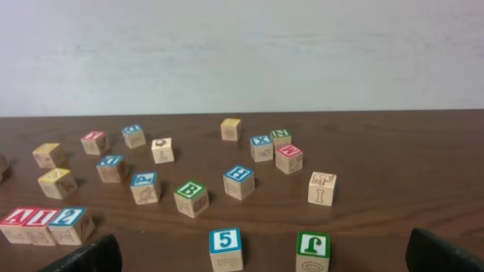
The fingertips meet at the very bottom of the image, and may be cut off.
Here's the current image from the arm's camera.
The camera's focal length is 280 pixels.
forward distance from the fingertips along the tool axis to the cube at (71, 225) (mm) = 172
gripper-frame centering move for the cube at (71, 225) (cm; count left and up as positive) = 20.2, -12.4
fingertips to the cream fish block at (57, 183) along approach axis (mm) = 256
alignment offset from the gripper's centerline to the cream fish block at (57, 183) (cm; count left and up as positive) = 27.3, -12.1
